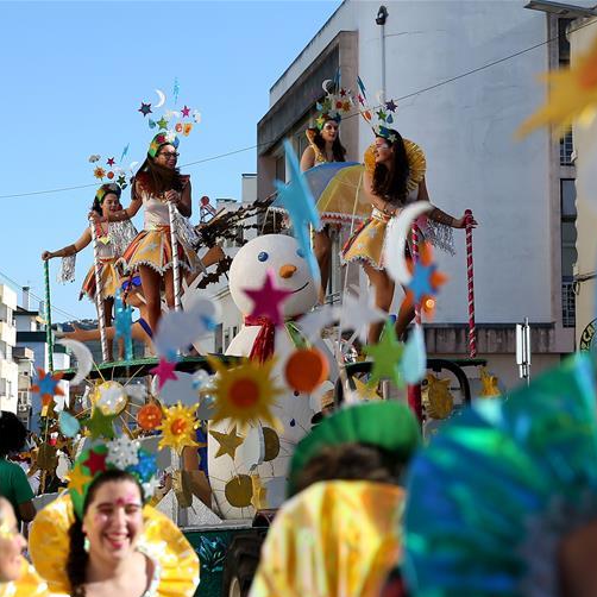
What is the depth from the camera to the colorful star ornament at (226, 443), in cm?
832.8
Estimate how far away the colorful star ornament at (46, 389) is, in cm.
737.5
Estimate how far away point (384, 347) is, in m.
3.83
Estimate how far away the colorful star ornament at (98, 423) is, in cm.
585.2
